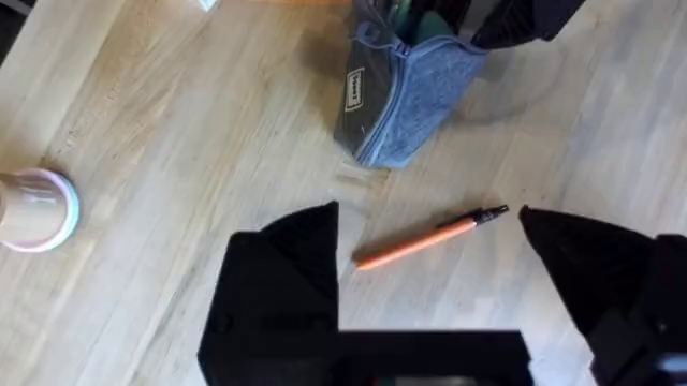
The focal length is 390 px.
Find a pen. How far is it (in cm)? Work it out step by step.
Pixel: (430, 238)
Endpoints: (359, 269), (505, 204)
Span in the image = sqrt((505 - 359)^2 + (269 - 204)^2) = 160 px
True span ≈ 14.9 cm
Depth = focal length * true span / span in the image = 390 * 14.9 / 160 = 36.3 cm
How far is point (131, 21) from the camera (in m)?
0.40
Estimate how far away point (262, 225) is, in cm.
37.7
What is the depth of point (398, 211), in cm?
37.3
